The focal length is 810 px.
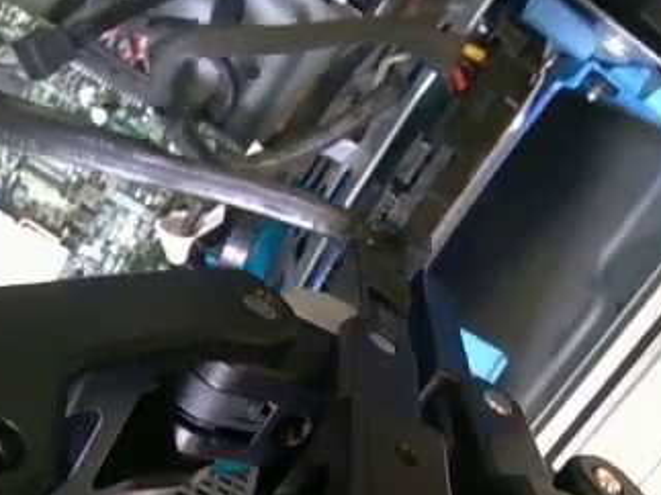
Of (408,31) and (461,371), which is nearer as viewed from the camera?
(461,371)

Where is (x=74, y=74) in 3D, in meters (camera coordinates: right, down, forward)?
(-0.093, -0.062, 0.306)

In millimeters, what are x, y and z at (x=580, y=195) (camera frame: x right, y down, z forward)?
(77, -16, 251)

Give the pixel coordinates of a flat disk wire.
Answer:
(95,150)

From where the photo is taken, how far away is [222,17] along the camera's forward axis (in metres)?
0.234

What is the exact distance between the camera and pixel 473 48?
175 millimetres

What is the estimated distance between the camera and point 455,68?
176 millimetres

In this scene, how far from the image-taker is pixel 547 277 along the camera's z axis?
239 millimetres

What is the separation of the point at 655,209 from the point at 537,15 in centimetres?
6.8

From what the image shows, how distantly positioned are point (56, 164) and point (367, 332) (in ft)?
0.738

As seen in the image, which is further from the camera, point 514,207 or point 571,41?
point 514,207

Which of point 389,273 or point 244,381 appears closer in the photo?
point 244,381

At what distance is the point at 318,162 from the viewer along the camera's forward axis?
0.219 metres

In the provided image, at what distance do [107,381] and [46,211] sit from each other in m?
0.247

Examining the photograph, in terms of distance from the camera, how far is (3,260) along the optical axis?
1.042 feet

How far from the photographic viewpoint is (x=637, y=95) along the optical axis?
0.198 metres

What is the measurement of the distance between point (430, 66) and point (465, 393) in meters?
0.082

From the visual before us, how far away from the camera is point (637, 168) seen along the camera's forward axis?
230 mm
